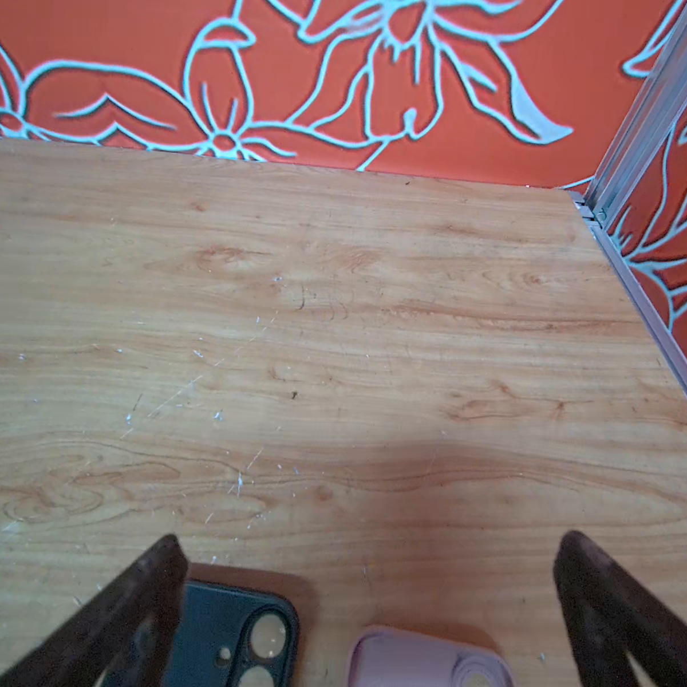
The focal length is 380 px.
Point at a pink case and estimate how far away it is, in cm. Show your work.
Location: (393, 656)
Edge pixels: (350, 656), (497, 656)
Span in pixels = 497 - 350 = 147 px
Physical span: about 6.7 cm
Distance from the camera = focal length * physical span / span in pixels = 380 * 6.7 / 147 = 17.3 cm
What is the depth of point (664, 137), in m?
0.41
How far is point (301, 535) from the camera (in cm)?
20.0
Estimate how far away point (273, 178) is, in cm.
40.7
